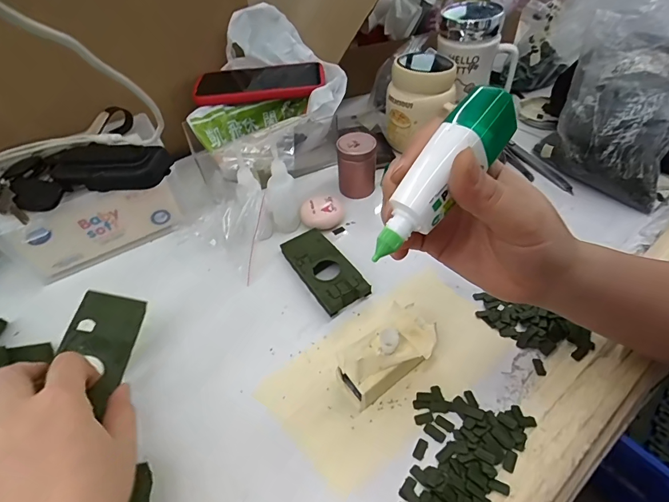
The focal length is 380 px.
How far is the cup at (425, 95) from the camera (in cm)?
48.3
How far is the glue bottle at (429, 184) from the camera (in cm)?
18.8
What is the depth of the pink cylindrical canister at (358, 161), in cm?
45.1
